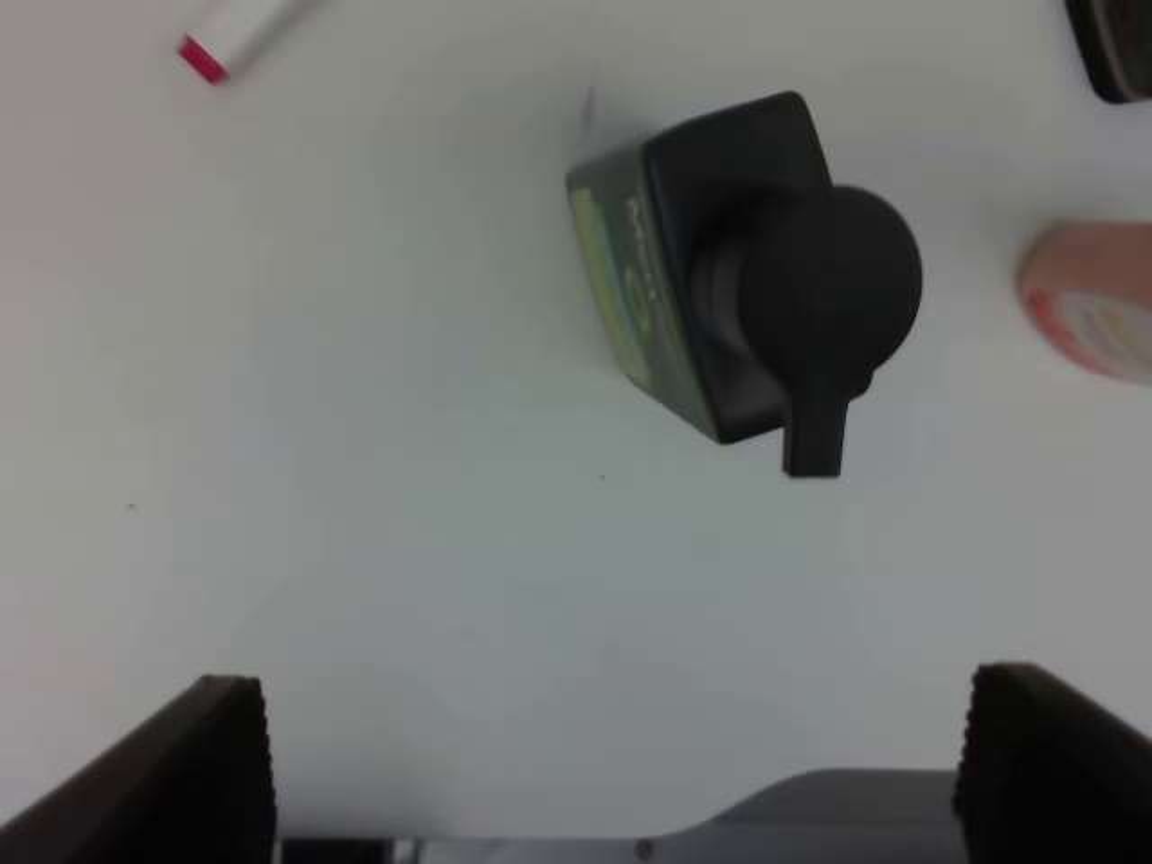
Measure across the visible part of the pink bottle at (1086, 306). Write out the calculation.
Actual size ≈ 4.4 cm
Edge pixels: (1086, 224), (1086, 366)
Size in the image = 366 − 224 = 142 px
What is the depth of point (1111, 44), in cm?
31.7
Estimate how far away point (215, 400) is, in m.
0.305
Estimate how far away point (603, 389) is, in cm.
32.4
